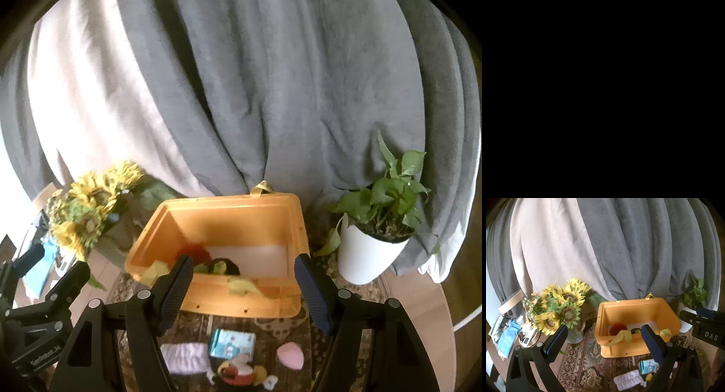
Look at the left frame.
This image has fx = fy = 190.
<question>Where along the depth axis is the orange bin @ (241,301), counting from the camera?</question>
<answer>Close to 0.284 meters.</answer>
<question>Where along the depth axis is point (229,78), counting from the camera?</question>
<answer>Close to 0.253 meters.</answer>
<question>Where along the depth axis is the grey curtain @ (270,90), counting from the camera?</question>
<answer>Close to 0.231 meters.</answer>
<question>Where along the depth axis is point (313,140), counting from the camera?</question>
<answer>Close to 0.283 meters.</answer>
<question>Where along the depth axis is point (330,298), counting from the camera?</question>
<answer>Close to 0.069 meters.</answer>
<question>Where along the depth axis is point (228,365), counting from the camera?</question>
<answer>Close to 0.216 meters.</answer>
